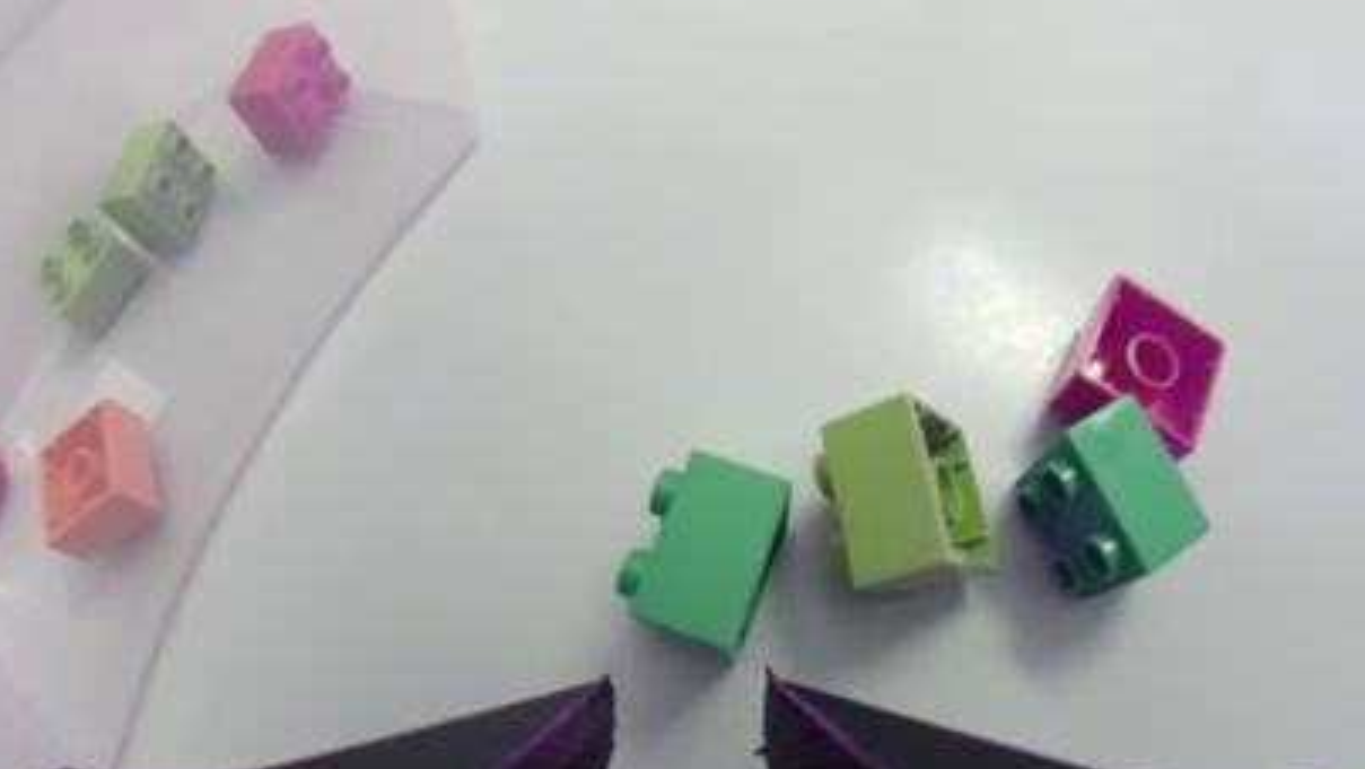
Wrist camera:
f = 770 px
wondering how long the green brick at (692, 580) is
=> 3.1 cm
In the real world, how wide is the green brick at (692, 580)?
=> 2.0 cm
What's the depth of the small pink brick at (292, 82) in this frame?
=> 13.3 cm
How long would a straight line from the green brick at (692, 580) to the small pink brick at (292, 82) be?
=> 13.4 cm
